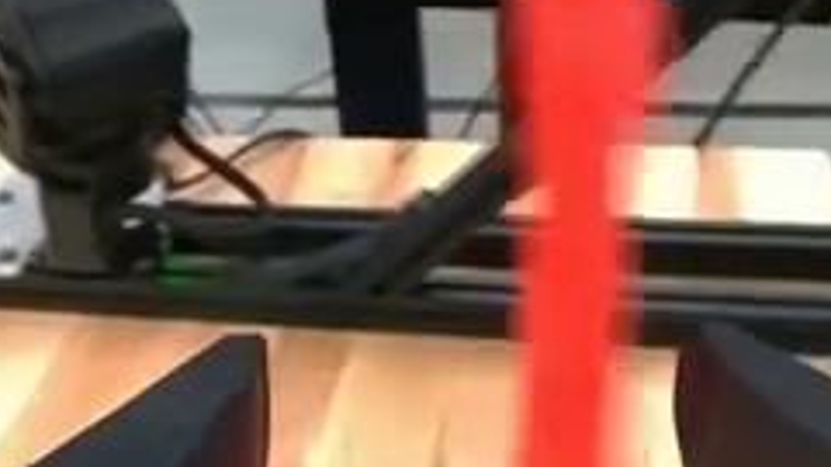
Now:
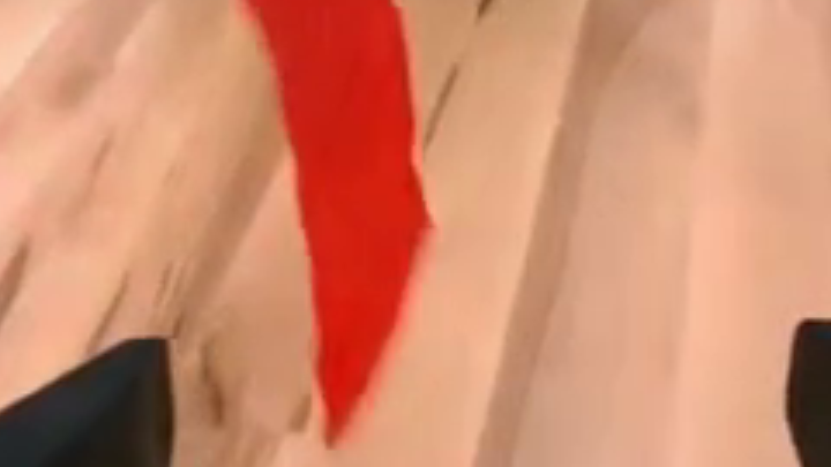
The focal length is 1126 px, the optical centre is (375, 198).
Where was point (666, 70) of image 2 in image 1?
out of view
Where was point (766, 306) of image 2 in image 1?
out of view
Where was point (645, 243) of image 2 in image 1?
out of view
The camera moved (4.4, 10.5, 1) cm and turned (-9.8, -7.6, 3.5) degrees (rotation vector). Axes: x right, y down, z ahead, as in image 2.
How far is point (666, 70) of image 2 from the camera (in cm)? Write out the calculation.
In image 1: out of view, so can't triangulate
Depth ~ 36.7 cm
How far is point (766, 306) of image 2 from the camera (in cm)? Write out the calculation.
In image 1: out of view, so can't triangulate
Depth ~ 28.3 cm
